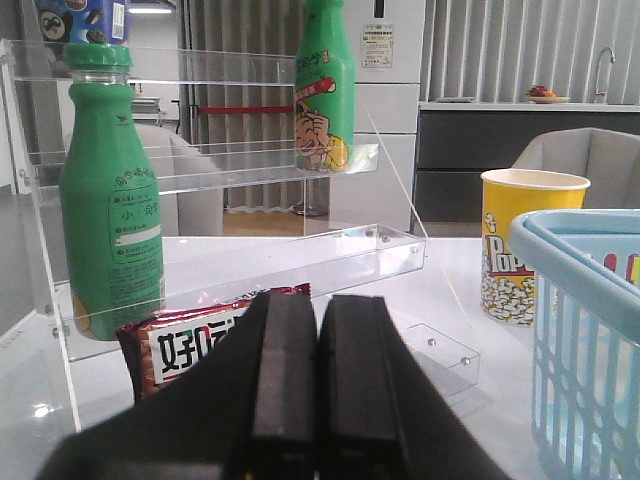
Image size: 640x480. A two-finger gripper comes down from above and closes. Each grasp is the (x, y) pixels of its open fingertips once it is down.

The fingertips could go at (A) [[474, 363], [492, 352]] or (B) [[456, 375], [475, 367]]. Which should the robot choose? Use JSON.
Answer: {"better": "B", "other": "misses"}

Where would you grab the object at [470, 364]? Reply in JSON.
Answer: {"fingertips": [[437, 371], [500, 376]]}

